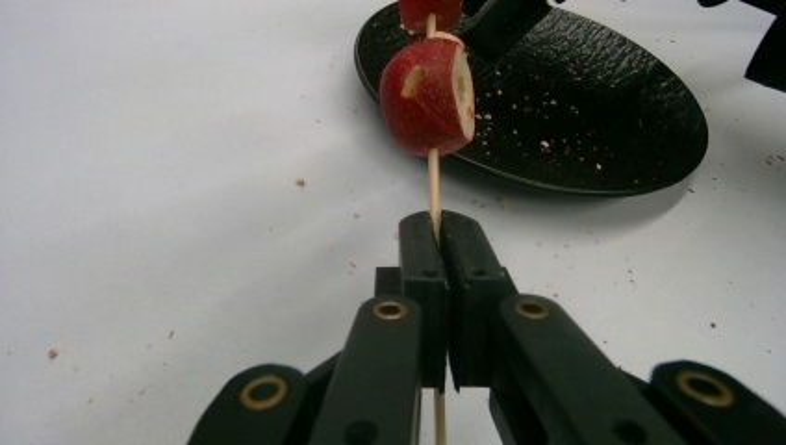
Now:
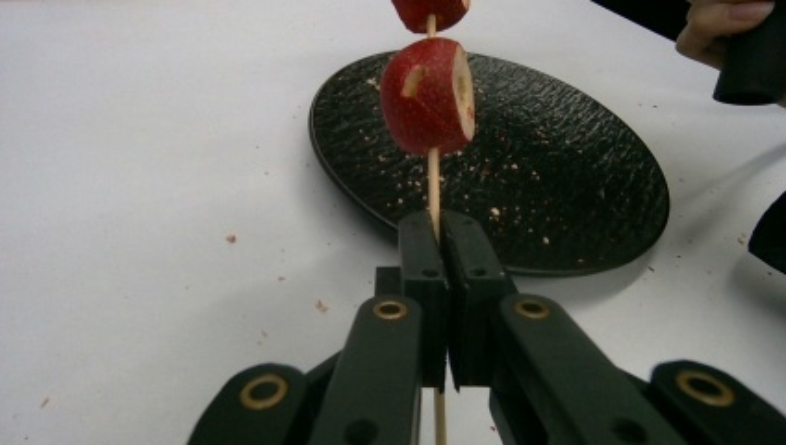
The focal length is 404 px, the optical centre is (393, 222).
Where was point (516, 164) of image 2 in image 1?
[554, 100]
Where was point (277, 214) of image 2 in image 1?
[337, 158]
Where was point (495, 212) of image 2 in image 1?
[545, 144]
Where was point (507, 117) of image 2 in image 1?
[537, 57]
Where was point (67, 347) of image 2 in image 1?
[175, 287]
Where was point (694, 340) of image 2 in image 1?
[738, 250]
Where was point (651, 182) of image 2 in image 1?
[686, 109]
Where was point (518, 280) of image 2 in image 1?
[573, 206]
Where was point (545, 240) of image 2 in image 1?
[598, 166]
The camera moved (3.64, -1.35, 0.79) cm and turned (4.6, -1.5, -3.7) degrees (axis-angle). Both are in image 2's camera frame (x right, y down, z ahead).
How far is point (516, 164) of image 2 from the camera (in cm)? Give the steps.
In image 1: (554, 100)
Lens distortion: small
With the camera's turn undone = (554, 100) rotated by (-4.6, 1.5, 3.7) degrees = (570, 144)
Shift in x = 570 - 516 = 54 px
Pixels from centre = 570 - 393 = 177 px
Depth = (focal length × move right - pixels from centre × move ahead) / shift = (404 × 3.64 - 177 × 0.79) / 54 = (1470.56 - 139.83) / 54 = 1330.73 / 54 = 24.6 cm
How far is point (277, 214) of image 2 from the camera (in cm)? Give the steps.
In image 1: (337, 158)
Lens distortion: small
With the camera's turn undone = (337, 158) rotated by (-4.6, 1.5, 3.7) degrees = (351, 188)
Shift in x = 351 - 277 = 74 px
Pixels from centre = 351 - 393 = -42 px
Depth = (focal length × move right - pixels from centre × move ahead) / shift = (404 × 3.64 - (-42) × 0.79) / 74 = (1470.56 - (-33.18)) / 74 = 1503.74 / 74 = 20.3 cm
